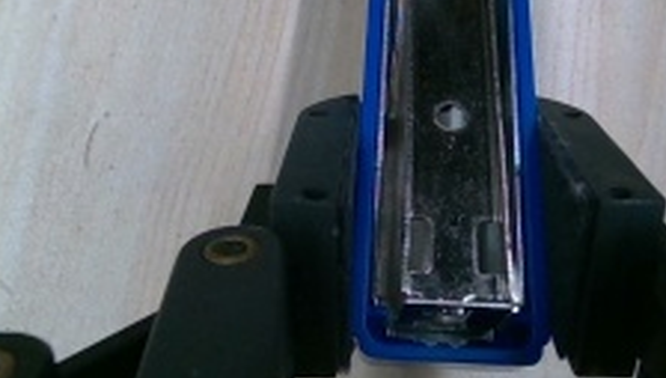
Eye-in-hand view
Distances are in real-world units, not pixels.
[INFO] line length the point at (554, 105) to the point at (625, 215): 2.8 centimeters
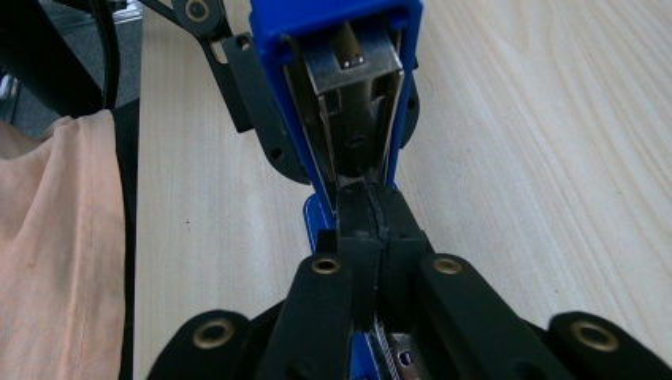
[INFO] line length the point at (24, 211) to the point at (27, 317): 6.4 centimeters
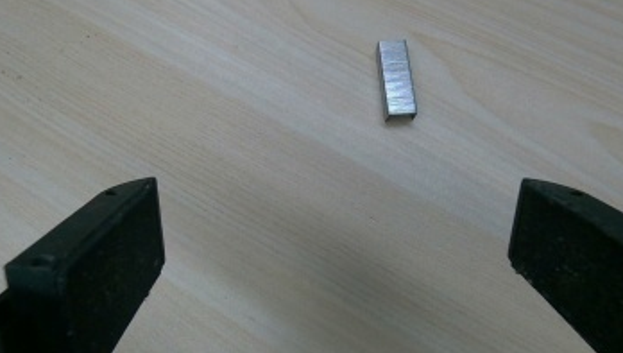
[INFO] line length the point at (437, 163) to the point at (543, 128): 5.0 centimeters
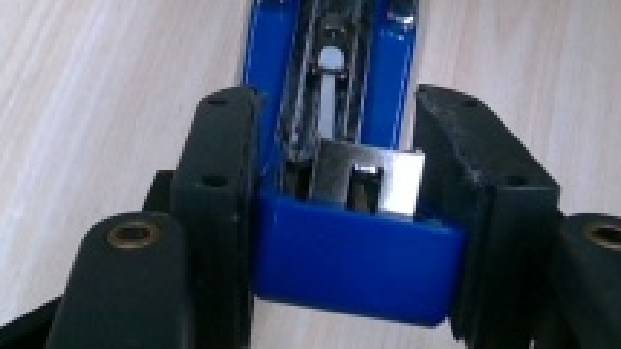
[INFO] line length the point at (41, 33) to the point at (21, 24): 0.8 centimeters
